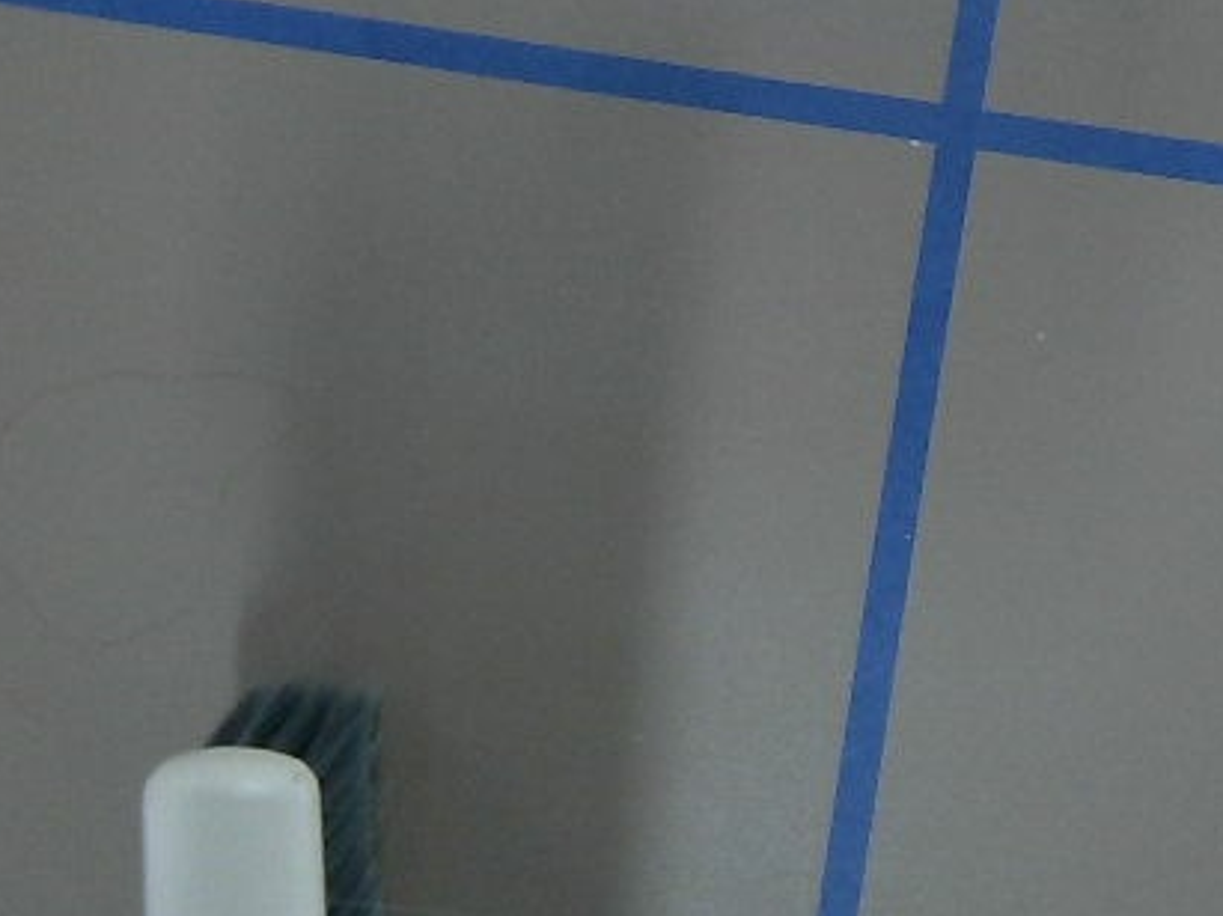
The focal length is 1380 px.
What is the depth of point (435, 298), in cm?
34.2
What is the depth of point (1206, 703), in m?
0.337
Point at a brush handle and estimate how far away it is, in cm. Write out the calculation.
Location: (230, 816)
Edge pixels: (147, 884), (323, 880)
Apparent span = sqrt((323 - 147)^2 + (884 - 880)^2) = 176 px
Physical span: about 3.6 cm
Distance = focal length * physical span / apparent span = 1380 * 3.6 / 176 = 28.2 cm
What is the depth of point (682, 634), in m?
0.341
